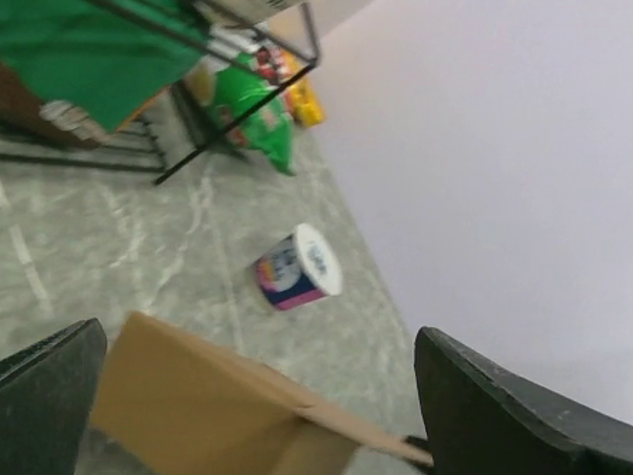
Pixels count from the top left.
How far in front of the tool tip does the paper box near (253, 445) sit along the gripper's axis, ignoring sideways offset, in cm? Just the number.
0.7
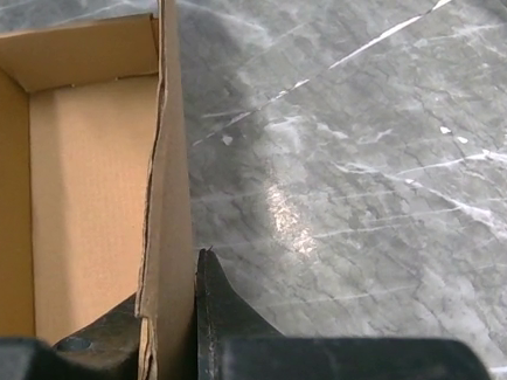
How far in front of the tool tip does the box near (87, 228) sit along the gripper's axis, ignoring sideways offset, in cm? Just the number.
8.0
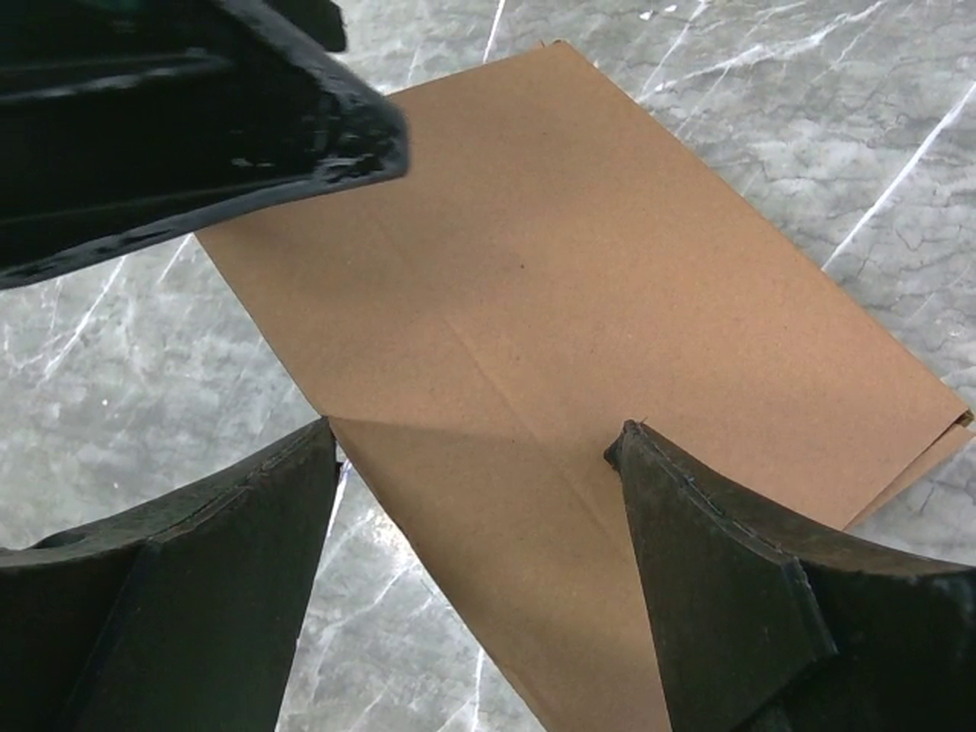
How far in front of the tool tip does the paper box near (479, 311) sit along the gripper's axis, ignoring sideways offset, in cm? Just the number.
3.0
